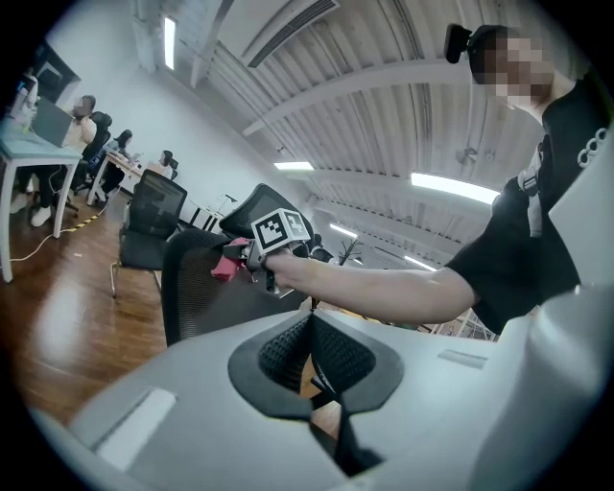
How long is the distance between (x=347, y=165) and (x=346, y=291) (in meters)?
3.053

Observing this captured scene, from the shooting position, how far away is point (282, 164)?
286.9cm

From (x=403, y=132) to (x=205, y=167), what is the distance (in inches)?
147.94

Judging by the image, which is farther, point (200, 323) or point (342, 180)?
point (342, 180)

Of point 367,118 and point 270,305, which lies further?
point 367,118

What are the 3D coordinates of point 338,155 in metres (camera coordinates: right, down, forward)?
(0.589, -1.684, 2.589)

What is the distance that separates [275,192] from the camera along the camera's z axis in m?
0.410

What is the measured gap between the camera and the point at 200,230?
11.07 inches

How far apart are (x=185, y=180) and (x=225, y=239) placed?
352.9 centimetres

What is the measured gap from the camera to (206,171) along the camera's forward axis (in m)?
2.728

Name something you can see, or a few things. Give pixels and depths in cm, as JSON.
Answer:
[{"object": "cloth", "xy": [226, 264], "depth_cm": 30.6}]

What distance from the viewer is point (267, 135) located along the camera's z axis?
3.066m

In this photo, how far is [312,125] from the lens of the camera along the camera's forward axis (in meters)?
2.136

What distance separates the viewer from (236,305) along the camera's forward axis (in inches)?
13.97

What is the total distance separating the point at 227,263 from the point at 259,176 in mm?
3960

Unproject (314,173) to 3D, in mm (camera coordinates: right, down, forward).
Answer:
(150, -1711, 3438)

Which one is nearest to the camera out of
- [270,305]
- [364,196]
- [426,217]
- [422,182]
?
[270,305]

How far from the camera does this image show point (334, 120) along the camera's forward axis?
71.81 inches
